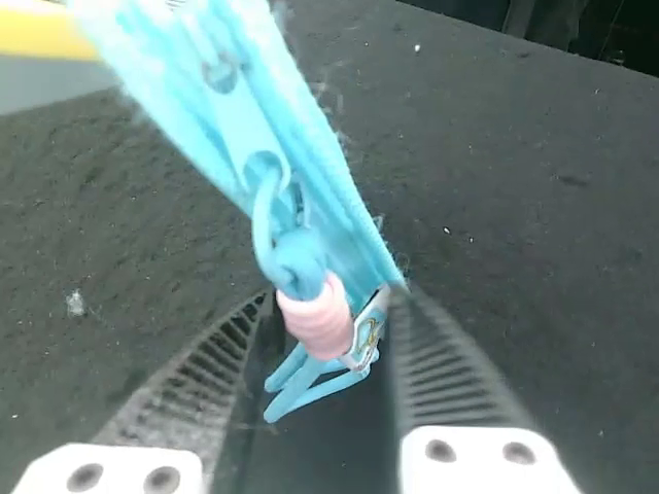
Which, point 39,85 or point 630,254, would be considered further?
point 39,85

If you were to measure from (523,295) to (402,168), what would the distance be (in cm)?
12.3

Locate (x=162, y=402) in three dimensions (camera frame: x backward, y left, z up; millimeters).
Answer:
(-91, 34, -30)

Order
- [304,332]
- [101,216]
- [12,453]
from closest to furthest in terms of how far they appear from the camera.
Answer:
[304,332] → [12,453] → [101,216]

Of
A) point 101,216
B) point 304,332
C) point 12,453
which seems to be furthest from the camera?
point 101,216

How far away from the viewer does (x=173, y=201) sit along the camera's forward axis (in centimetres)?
31.7

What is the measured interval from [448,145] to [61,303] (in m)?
0.274

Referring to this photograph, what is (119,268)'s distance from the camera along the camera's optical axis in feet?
0.932

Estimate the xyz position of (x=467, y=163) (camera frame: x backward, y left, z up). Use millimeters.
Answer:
(-331, -92, 60)

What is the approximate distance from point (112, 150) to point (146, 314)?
15.3cm

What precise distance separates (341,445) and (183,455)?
15.3 cm

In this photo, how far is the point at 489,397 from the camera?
0.294 feet

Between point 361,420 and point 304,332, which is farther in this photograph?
point 361,420

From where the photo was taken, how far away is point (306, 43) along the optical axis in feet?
1.410

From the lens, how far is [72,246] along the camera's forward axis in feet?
0.970

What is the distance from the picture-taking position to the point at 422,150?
0.341 m

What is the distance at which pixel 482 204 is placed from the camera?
0.306 metres

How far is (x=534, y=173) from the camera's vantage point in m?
0.322

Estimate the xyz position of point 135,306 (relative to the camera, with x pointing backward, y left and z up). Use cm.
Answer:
(-26.7, 11.6, -3.4)

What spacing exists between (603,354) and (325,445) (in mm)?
149

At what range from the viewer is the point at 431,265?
277 mm

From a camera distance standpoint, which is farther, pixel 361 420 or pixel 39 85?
pixel 39 85

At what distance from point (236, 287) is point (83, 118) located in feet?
0.707
